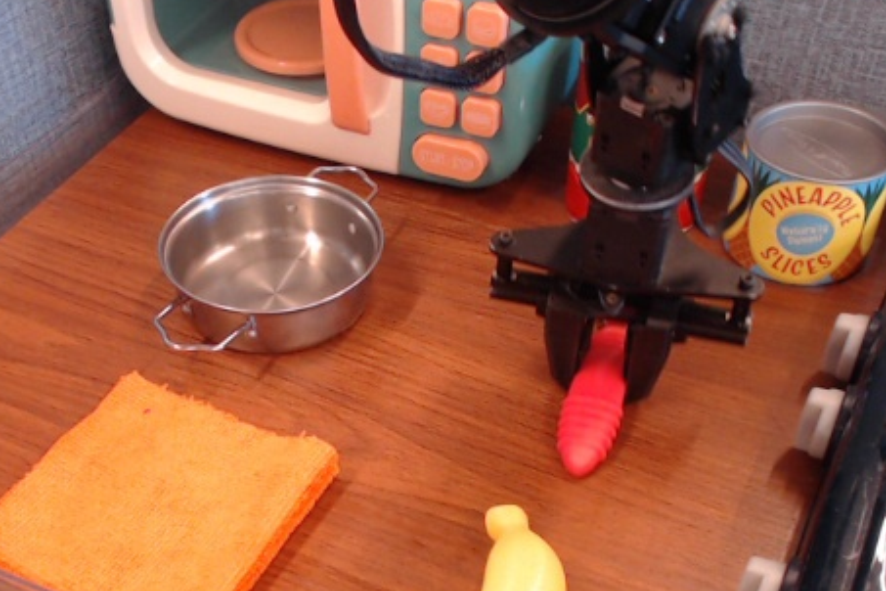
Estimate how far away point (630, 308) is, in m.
0.464
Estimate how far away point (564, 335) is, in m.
0.475
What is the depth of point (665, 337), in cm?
45.7
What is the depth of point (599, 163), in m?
0.413
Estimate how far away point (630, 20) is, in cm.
33.2
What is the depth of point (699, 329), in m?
0.461
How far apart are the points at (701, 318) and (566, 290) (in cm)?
5.3
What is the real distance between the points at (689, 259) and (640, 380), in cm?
5.5
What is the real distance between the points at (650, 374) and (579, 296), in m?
0.043
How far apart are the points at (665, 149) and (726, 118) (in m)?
0.025
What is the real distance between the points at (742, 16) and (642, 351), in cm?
14.1
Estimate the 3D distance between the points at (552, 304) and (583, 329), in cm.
3.5
